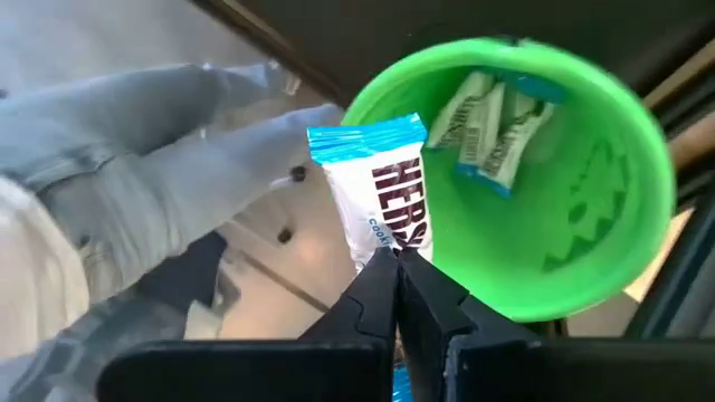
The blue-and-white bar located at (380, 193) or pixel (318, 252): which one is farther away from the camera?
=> pixel (318, 252)
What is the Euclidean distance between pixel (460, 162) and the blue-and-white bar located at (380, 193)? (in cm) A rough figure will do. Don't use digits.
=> nineteen centimetres
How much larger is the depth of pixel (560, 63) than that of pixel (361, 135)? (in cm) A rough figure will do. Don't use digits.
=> four centimetres
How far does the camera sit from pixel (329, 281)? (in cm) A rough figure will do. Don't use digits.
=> one hundred eighty-three centimetres
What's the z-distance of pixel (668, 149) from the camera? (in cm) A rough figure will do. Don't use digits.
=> twenty-six centimetres
